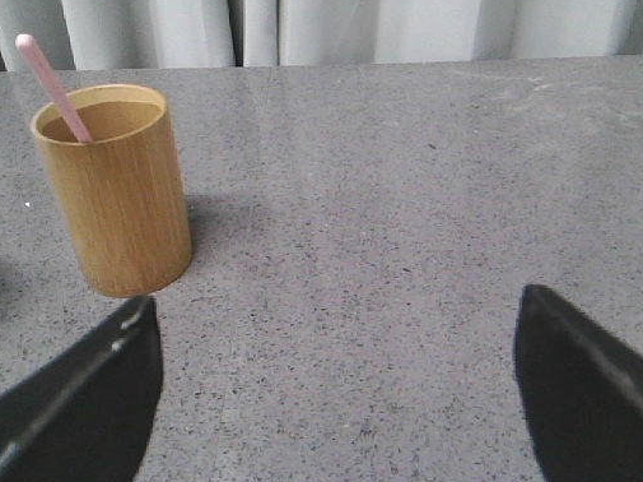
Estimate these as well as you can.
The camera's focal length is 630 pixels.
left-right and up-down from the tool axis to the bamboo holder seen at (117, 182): 14.0 cm left, 7.6 cm down.
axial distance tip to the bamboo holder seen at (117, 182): 26.2 cm.
